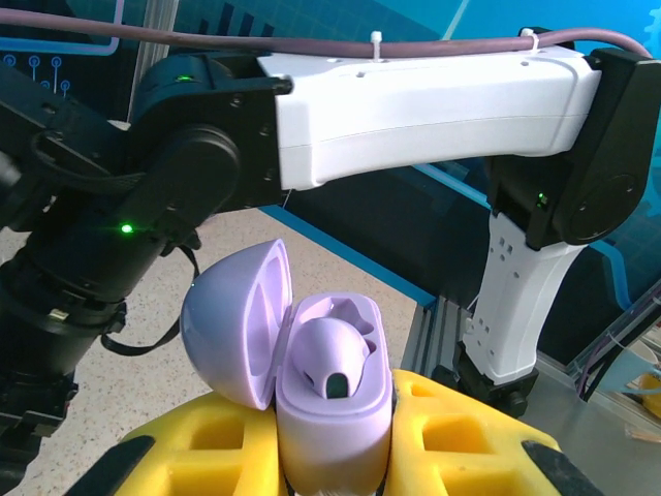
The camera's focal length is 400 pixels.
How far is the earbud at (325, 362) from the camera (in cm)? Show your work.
True span ≈ 1.3 cm
Opposite edges: (316, 392), (339, 319)
Span in pixels = √((339 - 316)² + (392 - 319)²) = 77 px
Depth = focal length · true span / span in pixels = 400 · 1.3 / 77 = 6.8 cm
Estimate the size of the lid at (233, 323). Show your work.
True span ≈ 2.8 cm
Opposite edges: (219, 393), (249, 247)
Span in pixels = √((249 - 219)² + (393 - 247)²) = 149 px
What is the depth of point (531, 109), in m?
0.221
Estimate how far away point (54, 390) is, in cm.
20.9
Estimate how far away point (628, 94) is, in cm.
21.2
